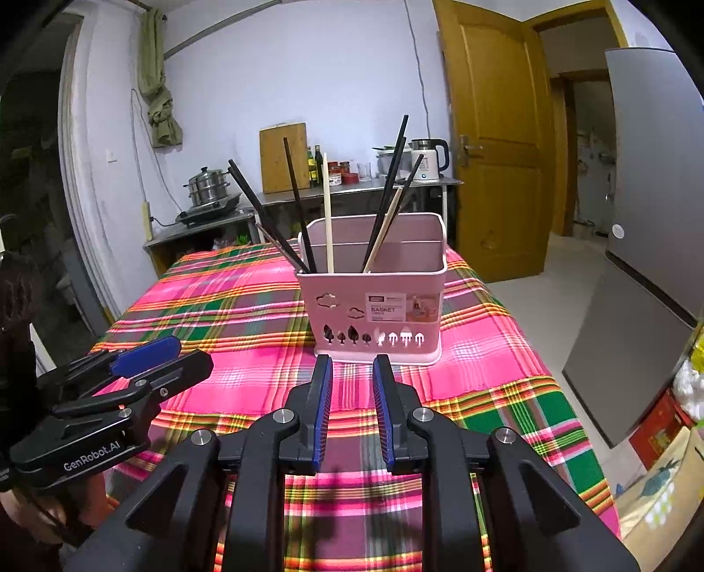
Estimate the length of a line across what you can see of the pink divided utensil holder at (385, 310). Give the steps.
Actual size ≈ 13.5 cm
Edge pixels: (301, 288), (443, 288)
Size in the image = 443 − 301 = 142 px
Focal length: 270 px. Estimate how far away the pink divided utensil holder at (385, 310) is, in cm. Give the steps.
Distance from the camera = focal length × actual size ÷ size in the image = 270 × 13.5 ÷ 142 = 25.7 cm
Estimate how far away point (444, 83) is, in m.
1.33
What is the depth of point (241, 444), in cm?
6.9
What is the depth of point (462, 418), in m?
0.21
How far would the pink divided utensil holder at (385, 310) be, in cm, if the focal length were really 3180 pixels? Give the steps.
Distance from the camera = focal length × actual size ÷ size in the image = 3180 × 13.5 ÷ 142 = 302.3 cm
